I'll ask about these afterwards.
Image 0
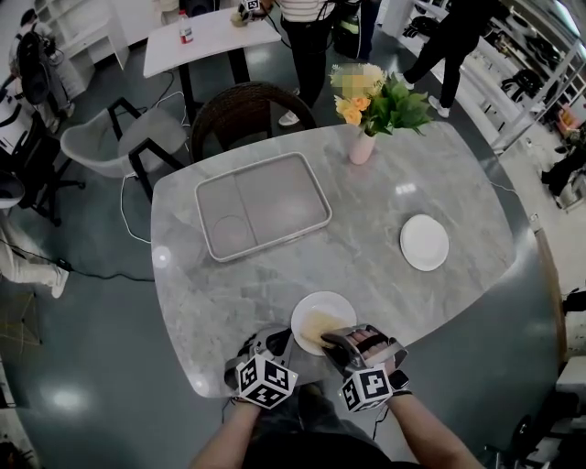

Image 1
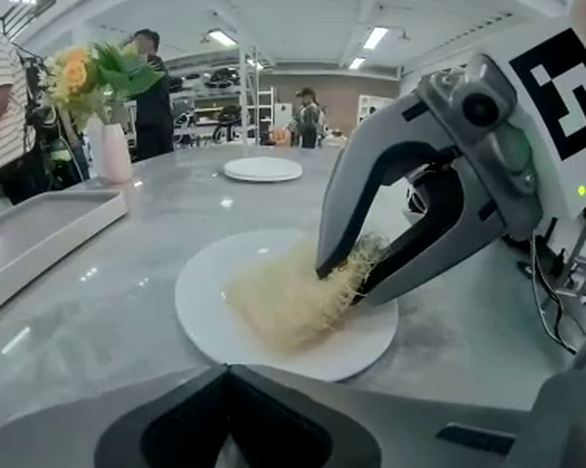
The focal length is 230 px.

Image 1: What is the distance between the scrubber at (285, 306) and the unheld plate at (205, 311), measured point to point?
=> 55 mm
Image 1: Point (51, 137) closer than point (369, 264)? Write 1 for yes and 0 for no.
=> 0
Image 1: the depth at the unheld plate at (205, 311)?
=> 138 mm
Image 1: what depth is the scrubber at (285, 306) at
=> 126 mm
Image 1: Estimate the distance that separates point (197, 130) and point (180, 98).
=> 427 mm
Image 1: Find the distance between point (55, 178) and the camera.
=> 806 mm
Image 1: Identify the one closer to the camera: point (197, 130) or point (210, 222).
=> Point (210, 222)
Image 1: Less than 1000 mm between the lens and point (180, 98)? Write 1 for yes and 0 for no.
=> 0
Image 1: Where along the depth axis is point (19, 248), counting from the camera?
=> 151 mm
